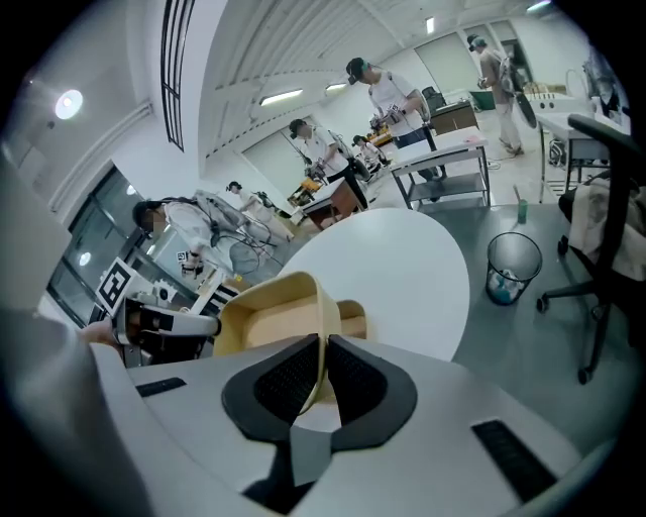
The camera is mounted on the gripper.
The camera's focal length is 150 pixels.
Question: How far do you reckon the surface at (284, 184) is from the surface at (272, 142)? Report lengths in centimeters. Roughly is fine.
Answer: 138cm

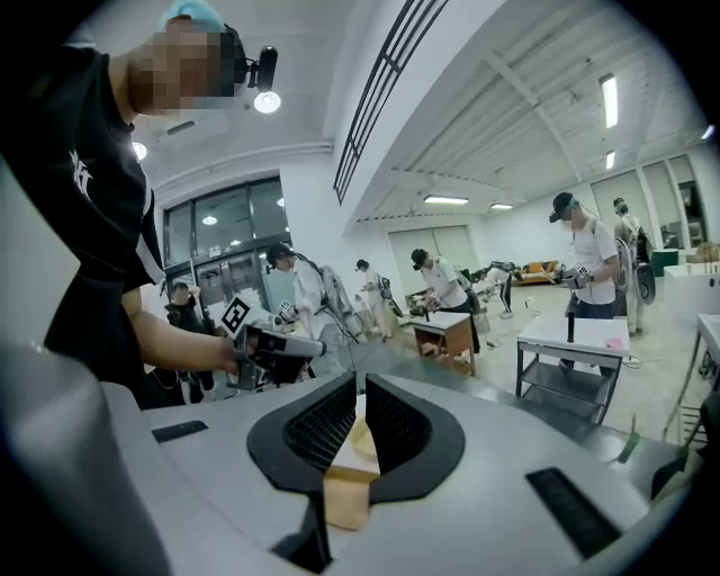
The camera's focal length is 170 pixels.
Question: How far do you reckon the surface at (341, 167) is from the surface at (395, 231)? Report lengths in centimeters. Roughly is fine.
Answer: 213cm

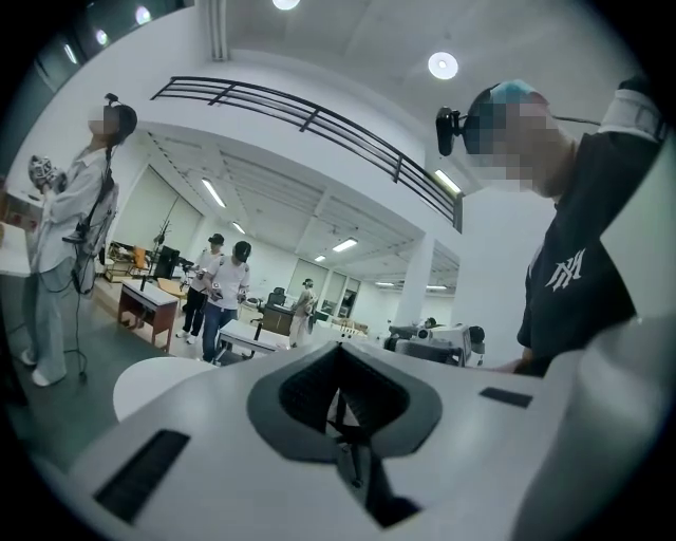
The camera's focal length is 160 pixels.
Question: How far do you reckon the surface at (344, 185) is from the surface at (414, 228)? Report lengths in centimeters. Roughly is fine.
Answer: 116cm

